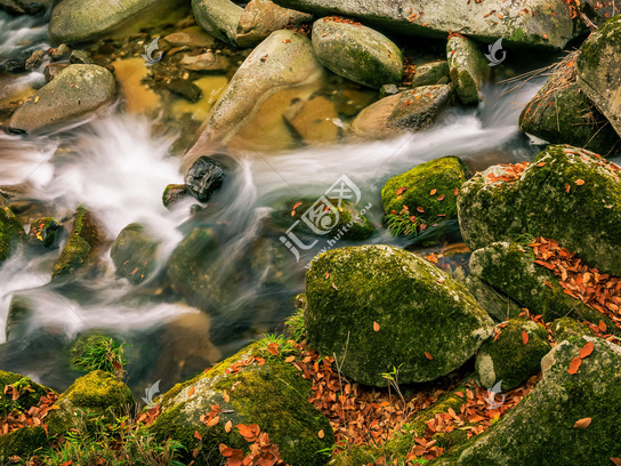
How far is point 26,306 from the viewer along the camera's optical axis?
711 cm

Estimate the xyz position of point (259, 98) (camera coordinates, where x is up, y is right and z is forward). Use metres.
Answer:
(2.36, -0.88, 9.33)

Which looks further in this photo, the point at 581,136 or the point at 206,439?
the point at 581,136

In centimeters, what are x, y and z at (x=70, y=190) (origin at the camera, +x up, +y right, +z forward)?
(73, -407, 916)

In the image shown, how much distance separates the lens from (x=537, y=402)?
2.88m

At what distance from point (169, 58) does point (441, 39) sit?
17.8ft

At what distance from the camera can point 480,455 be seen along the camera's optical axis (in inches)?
115

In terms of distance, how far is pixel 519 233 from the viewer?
517cm

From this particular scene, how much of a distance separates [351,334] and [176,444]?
1676 millimetres

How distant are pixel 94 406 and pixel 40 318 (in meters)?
2.96

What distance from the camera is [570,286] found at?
4603mm

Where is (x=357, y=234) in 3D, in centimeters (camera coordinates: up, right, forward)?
(-2, 64, 707)

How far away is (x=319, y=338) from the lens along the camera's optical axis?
16.2 ft

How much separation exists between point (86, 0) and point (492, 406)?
38.8 ft

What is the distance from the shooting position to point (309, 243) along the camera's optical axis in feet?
24.1

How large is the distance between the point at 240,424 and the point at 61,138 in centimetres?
795

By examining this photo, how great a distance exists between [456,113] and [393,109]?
1037mm

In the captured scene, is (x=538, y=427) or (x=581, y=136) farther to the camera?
(x=581, y=136)

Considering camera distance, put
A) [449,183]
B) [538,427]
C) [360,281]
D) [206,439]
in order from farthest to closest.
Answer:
[449,183] > [360,281] > [206,439] > [538,427]

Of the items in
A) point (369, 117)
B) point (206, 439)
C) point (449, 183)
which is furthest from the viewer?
point (369, 117)

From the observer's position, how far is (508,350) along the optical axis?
13.5ft

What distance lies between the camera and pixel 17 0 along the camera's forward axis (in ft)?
41.3

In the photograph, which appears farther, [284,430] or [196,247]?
[196,247]
